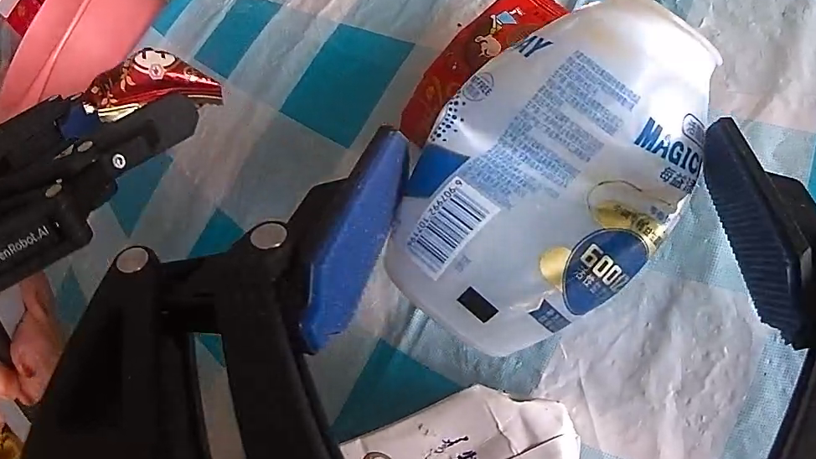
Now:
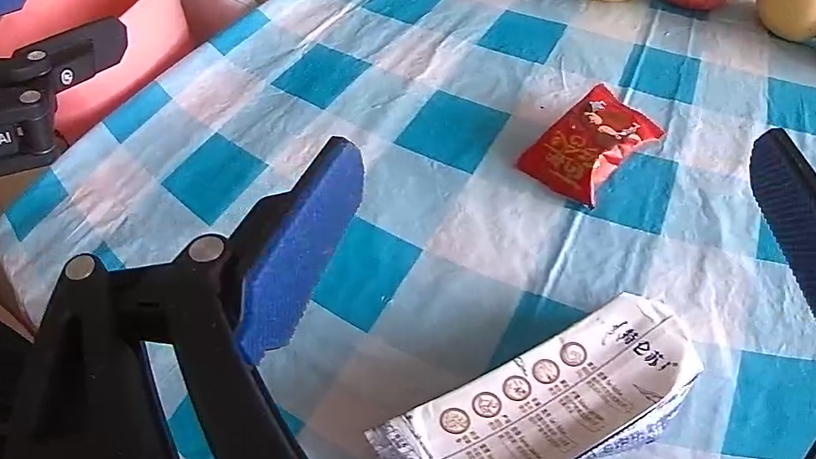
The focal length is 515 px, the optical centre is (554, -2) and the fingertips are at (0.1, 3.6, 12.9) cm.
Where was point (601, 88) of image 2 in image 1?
out of view
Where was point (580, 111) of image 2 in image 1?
[471, 35]
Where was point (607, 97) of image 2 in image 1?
out of view
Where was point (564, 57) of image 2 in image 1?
out of view
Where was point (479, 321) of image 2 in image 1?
[325, 377]
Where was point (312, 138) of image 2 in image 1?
[210, 118]
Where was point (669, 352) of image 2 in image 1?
out of view
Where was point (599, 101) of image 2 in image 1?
[510, 11]
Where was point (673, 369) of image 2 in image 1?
out of view
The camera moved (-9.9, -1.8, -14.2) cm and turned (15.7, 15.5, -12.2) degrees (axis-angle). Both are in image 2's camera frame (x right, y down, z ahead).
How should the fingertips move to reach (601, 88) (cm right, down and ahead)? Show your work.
In image 1: out of view, so can't triangulate
Depth by eye ≈ 32.8 cm
Right of the camera = (x - centre x) · depth / focal length = (601 - 554) · 32.8 / 515 = 3.0 cm
Down from the camera = (y - centre y) · depth / focal length = (88 - (-2)) · 32.8 / 515 = 5.7 cm
From the fingertips = (right, down, depth) - fingertips = (3.0, 5.7, 32.8) - (0.1, 3.6, 12.9) = (2.9, 2.1, 19.9) cm
Between the fingers? no
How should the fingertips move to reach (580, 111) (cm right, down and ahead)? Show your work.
In image 1: (471, 35)
Lens distortion: small
Corrected for the turn = (471, 35) rotated by (-15.7, -15.5, 12.2) degrees = (284, 155)
Disparity in x = 284 - 580 = -296 px
Pixels from centre = 284 - 554 = -270 px
Depth = (focal length · move right - pixels from centre · move ahead) / disparity = (515 · (-9.9) - (-270) · (-14.2)) / (-296) = (-5098.5 - 3834) / (-296) = -8932.5 / (-296) = 30.2 cm
Right of the camera = (x - centre x) · depth / focal length = (580 - 554) · 30.2 / 515 = 1.5 cm
Down from the camera = (y - centre y) · depth / focal length = (111 - (-2)) · 30.2 / 515 = 6.6 cm
From the fingertips = (right, down, depth) - fingertips = (1.5, 6.6, 30.2) - (0.1, 3.6, 12.9) = (1.4, 3.0, 17.3) cm
Between the fingers? no
